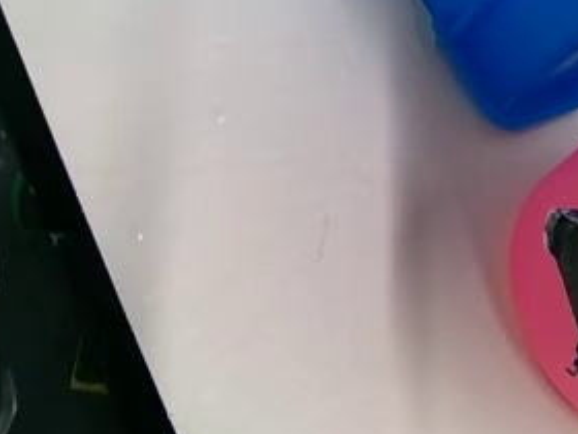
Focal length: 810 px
Question: Does the gap between the lens and pixel column 442, row 238 exceed 15 cm?
Answer: Yes

Question: Does the gap between the lens and pixel column 186, row 125 exceed 11 cm?
Answer: Yes

Question: Does the gap between the lens and pixel column 234, row 230 exceed 40 cm?
Answer: No

Question: Does the gap between the lens and pixel column 391, row 418 exceed 14 cm?
Answer: Yes

Question: Does the gap between the lens and pixel column 244, row 356 exceed 10 cm?
Answer: Yes

